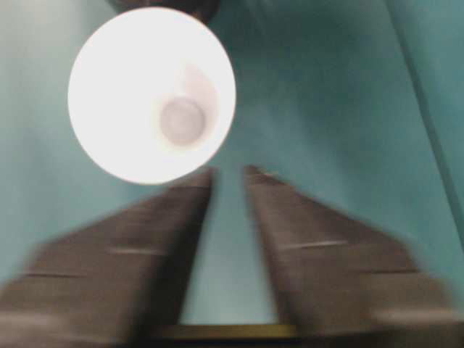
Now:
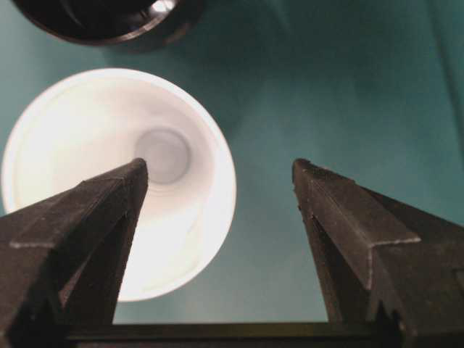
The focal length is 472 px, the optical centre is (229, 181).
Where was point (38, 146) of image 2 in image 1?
[92, 72]
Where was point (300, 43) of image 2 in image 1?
[290, 34]
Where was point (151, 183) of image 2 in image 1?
[171, 142]
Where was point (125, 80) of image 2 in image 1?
[158, 21]
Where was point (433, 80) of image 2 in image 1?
[395, 60]
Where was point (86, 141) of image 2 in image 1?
[125, 88]
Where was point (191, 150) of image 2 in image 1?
[204, 115]
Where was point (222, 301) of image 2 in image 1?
[228, 246]
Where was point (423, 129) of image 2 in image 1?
[390, 98]
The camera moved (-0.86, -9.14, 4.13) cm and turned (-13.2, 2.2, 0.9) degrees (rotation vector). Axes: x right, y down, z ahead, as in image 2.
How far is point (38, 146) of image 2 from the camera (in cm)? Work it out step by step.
Same point in image 1: (92, 72)
Lens distortion: small
Without the rotation = (92, 72) rotated by (13.2, -2.2, -0.9) degrees = (56, -51)
Disparity in y = -51 - 146 = -197 px
Pixels from centre = -51 - 181 = -232 px
Depth = (focal length * move down - pixels from centre * move ahead) / disparity = (472 * (-9.14) - (-232) * 4.13) / (-197) = (-4314.08 - (-958.16)) / (-197) = -3355.92 / (-197) = 17.0 cm
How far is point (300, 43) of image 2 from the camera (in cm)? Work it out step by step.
Same point in image 1: (290, 34)
Lens distortion: small
Without the rotation = (290, 34) rotated by (13.2, -2.2, -0.9) degrees = (274, -97)
Disparity in y = -97 - 43 = -140 px
Pixels from centre = -97 - 181 = -278 px
Depth = (focal length * move down - pixels from centre * move ahead) / disparity = (472 * (-9.14) - (-278) * 4.13) / (-140) = (-4314.08 - (-1148.14)) / (-140) = -3165.94 / (-140) = 22.6 cm
